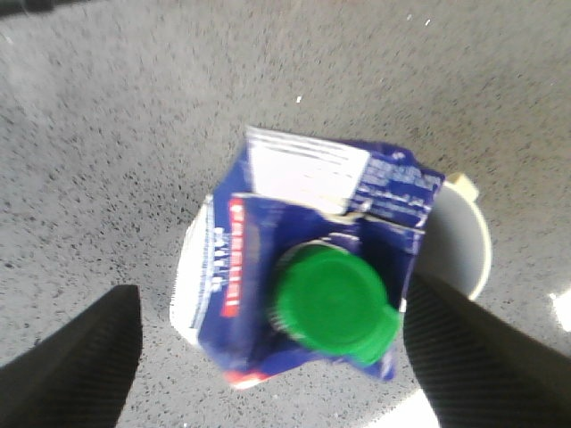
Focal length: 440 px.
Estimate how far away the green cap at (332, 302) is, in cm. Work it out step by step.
Real size ≈ 3.8 cm
Edge pixels: (277, 276), (396, 332)
Apparent size = sqrt((396 - 277)^2 + (332 - 276)^2) = 132 px
Depth = focal length * real size / apparent size = 440 * 3.8 / 132 = 12.7 cm
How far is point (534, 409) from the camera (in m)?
0.066
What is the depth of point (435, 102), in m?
0.414
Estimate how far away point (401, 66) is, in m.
0.413
